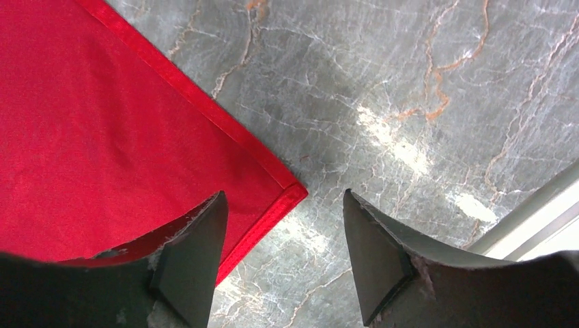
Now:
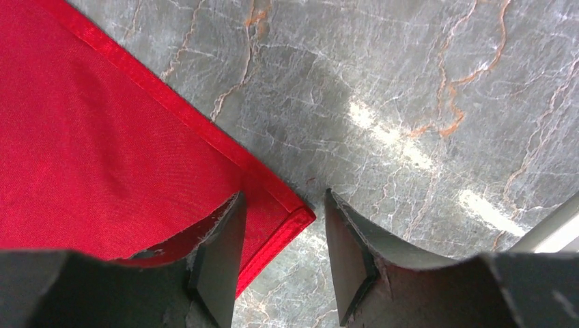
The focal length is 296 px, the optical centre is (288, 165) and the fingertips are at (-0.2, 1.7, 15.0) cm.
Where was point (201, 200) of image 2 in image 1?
[201, 175]
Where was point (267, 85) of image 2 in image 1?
[266, 65]
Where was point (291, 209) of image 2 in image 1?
[285, 185]
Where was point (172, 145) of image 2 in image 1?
[175, 121]
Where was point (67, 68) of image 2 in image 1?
[80, 44]
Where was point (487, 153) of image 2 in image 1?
[470, 137]
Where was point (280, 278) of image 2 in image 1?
[273, 252]
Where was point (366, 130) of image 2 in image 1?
[357, 112]
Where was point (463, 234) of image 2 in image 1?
[446, 214]
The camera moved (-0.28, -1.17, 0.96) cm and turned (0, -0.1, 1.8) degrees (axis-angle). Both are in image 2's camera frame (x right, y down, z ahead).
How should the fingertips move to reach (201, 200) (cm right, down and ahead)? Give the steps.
Match in image 1: (201, 175)
Lens distortion: small
With the camera's turn undone = (201, 175) rotated by (0, 0.1, -1.8) degrees = (202, 178)
Shift in y = 178 − 200 = -22 px
Pixels from centre = 178 − 165 = 13 px
Depth = (focal length × move down − pixels from centre × move ahead) ÷ shift = (296 × (-1.17) − 13 × 0.96) ÷ (-22) = (-346.32 − 12.48) ÷ (-22) = -358.8 ÷ (-22) = 16.3 cm
Right of the camera = (x − centre x) × depth ÷ focal length = (201 − 288) × 16.3 ÷ 296 = -4.8 cm
Down from the camera = (y − centre y) × depth ÷ focal length = (200 − 165) × 16.3 ÷ 296 = 1.9 cm
From the fingertips = (right, down, depth) − fingertips = (-4.8, 1.9, 16.3) − (-0.2, 1.7, 15.0) = (-4.6, 0.2, 1.3) cm
Would closing now pinch that exact spot? maybe
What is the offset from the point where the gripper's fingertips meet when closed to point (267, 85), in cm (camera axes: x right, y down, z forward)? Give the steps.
Match in image 1: (266, 65)
Lens distortion: small
With the camera's turn undone = (266, 65) rotated by (0, 0.1, -1.8) degrees = (263, 66)
Shift in y = 66 − 85 = -19 px
Pixels from centre = 66 − 165 = -99 px
Depth = (focal length × move down − pixels from centre × move ahead) ÷ shift = (296 × (-1.17) − (-99) × 0.96) ÷ (-19) = (-346.32 − (-95.04)) ÷ (-19) = -251.28 ÷ (-19) = 13.2 cm
Right of the camera = (x − centre x) × depth ÷ focal length = (267 − 288) × 13.2 ÷ 296 = -0.9 cm
Down from the camera = (y − centre y) × depth ÷ focal length = (85 − 165) × 13.2 ÷ 296 = -3.6 cm
From the fingertips = (right, down, depth) − fingertips = (-0.9, -3.6, 13.2) − (-0.2, 1.7, 15.0) = (-0.7, -5.3, -1.8) cm
Would closing now pinch that exact spot? no
